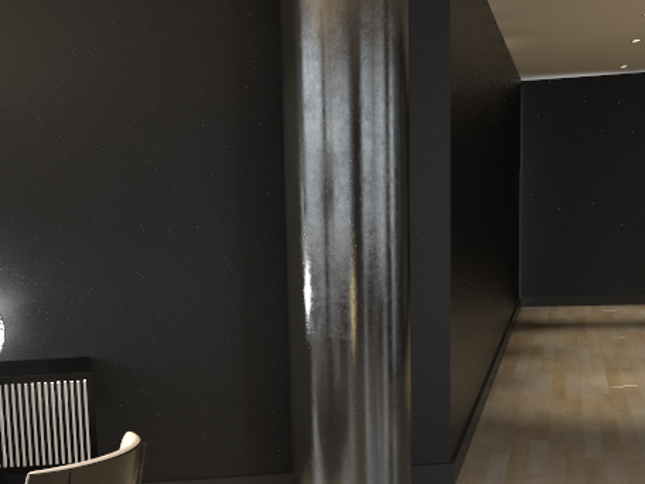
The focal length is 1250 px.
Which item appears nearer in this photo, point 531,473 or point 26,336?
point 26,336

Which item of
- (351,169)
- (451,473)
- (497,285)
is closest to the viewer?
(351,169)

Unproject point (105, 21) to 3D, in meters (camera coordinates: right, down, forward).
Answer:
(-1.01, -1.01, 5.94)

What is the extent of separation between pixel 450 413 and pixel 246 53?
2.02m

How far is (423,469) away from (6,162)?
100.0 inches

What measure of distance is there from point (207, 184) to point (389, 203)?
0.98 metres

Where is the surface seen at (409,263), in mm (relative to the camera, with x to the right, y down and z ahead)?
(384, 103, 5716)

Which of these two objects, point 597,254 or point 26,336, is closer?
point 26,336

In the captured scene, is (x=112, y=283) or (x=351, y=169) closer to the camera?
(x=351, y=169)

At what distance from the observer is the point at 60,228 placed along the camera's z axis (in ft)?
19.4

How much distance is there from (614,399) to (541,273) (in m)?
7.28

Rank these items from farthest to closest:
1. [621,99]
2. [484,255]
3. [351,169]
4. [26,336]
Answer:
[621,99] > [484,255] > [26,336] > [351,169]

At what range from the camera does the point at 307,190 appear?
5.56m

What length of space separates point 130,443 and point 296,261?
2226 mm

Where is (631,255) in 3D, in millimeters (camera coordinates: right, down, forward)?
(3723, 208, 15928)

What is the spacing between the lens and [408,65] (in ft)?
18.7

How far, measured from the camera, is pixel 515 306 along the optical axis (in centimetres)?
1493

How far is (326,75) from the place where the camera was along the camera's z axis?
5492 mm

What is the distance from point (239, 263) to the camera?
610cm

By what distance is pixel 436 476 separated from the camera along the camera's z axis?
6311mm

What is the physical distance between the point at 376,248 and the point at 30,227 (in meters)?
1.65

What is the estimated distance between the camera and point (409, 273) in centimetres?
572

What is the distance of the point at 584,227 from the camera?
16.0m
